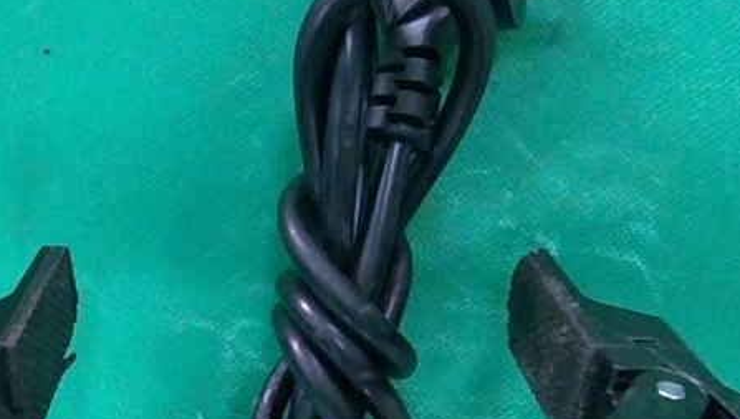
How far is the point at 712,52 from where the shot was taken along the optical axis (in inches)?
6.86

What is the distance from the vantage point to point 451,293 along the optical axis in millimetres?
177

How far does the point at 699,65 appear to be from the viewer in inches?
6.86

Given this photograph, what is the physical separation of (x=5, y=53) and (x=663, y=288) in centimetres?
16.4

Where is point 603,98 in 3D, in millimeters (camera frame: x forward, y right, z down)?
(175, 51, -25)

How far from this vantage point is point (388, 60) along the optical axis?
0.136 m

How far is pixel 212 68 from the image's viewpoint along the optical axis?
6.48 inches

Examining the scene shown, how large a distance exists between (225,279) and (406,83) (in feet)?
0.214

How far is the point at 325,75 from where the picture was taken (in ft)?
0.445

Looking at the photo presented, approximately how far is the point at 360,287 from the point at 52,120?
86 mm

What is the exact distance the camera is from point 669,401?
0.110 metres

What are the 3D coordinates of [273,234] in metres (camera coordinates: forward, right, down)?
(0.168, -0.023, 0.006)

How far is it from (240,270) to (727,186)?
0.111 meters

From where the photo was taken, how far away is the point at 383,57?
13.8 cm

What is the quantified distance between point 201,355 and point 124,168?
4.9cm

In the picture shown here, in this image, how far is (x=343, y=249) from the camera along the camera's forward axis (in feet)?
0.463

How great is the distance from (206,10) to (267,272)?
62 millimetres

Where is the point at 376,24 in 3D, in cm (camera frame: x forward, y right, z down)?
(13.7, 0.1, -3.4)
